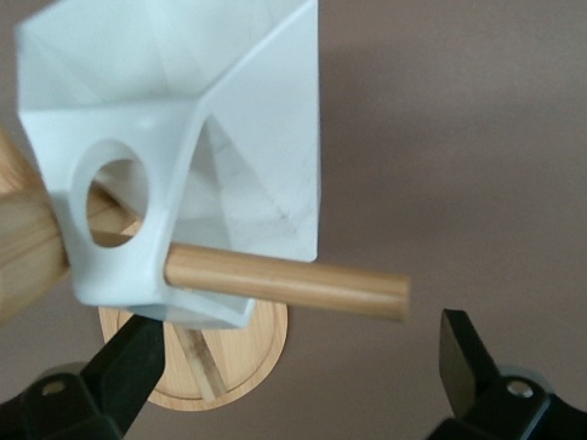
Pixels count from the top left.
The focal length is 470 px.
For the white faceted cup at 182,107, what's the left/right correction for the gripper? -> Left by 2.3 centimeters
